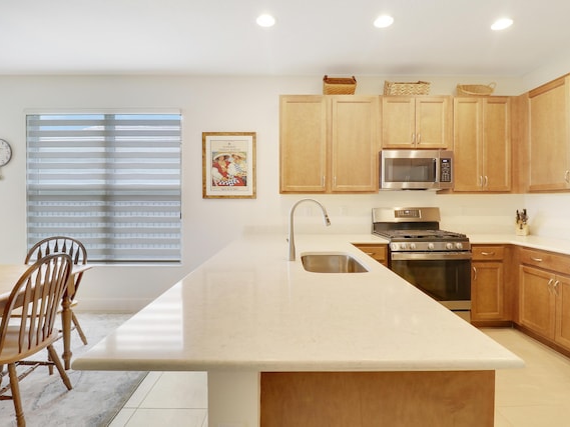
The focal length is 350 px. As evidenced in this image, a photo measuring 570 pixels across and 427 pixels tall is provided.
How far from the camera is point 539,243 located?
306 cm

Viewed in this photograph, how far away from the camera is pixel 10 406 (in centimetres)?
211

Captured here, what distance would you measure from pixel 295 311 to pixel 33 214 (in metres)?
3.99

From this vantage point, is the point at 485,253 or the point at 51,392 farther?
the point at 485,253

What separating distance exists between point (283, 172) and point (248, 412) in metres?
2.78

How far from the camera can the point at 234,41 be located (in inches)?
118

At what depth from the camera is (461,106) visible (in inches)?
136

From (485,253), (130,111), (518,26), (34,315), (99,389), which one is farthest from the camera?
(130,111)

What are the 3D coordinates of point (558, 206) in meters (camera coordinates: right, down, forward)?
(2.64, -0.07, 3.37)

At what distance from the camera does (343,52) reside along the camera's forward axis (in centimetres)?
321

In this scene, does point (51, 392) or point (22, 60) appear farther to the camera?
point (22, 60)

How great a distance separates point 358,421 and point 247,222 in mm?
2995

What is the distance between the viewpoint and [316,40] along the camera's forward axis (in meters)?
2.96

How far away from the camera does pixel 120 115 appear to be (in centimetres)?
385

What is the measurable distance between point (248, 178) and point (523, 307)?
290 cm

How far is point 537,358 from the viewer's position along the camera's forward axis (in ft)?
9.04

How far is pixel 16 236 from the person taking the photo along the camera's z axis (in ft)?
12.6

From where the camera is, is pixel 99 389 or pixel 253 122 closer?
pixel 99 389

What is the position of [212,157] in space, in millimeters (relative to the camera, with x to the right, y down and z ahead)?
(-791, -615, 3799)

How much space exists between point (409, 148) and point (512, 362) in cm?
297

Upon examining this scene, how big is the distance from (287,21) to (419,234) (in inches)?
85.8

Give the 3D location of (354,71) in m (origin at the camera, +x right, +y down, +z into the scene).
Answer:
(0.73, -1.50, 3.66)

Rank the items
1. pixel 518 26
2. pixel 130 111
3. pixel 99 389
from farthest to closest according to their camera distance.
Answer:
pixel 130 111 → pixel 518 26 → pixel 99 389
